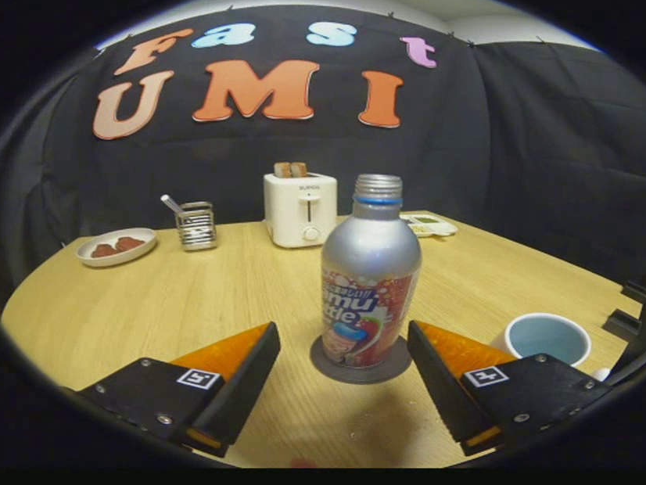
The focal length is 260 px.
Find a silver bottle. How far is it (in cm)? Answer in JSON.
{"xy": [370, 284], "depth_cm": 14.0}
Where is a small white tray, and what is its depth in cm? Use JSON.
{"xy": [429, 224], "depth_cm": 55.4}
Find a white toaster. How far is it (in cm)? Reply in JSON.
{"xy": [299, 210], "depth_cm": 41.1}
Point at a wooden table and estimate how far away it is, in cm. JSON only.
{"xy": [181, 299], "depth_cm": 26.2}
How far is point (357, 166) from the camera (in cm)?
63.7
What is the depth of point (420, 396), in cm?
14.6
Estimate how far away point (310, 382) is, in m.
0.17
